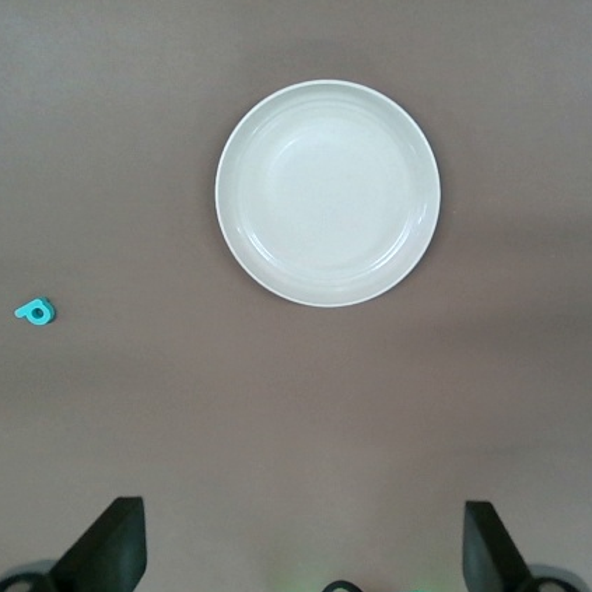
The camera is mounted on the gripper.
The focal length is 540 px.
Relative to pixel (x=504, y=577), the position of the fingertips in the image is higher.
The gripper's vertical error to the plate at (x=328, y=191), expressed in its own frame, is 5.3 in up.
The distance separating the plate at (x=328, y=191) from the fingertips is 14.7 in.
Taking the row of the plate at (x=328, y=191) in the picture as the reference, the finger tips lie below it.
